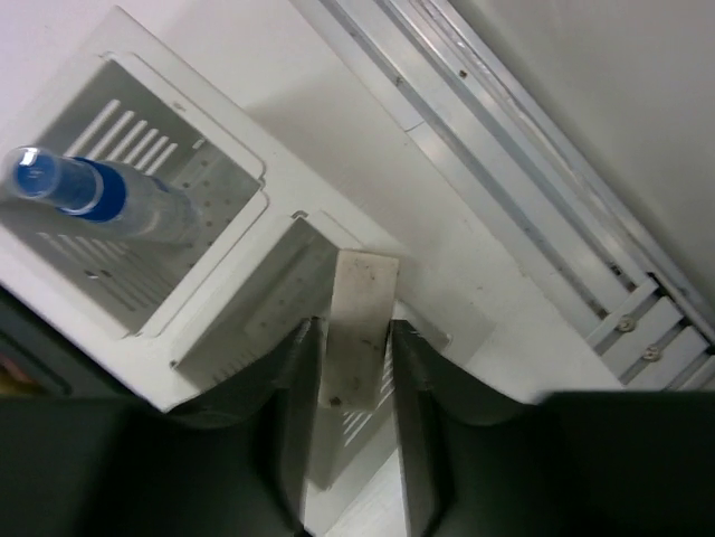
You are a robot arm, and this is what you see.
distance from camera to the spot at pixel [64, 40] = 28.5 cm.
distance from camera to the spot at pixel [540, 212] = 31.7 cm.
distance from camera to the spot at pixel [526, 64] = 33.2 cm.
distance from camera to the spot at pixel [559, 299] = 31.5 cm.
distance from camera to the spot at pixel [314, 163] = 29.3 cm.
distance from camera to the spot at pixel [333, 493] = 16.3 cm.
